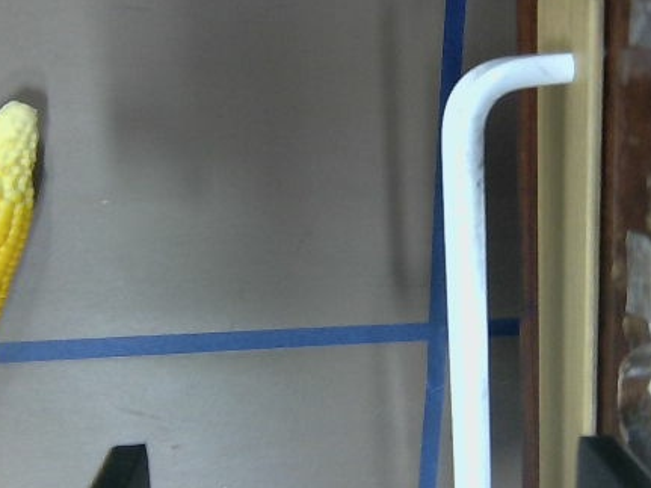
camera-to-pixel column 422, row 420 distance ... 37.6 cm
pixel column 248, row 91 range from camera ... 31.3 cm
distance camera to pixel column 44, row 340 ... 32.4 cm
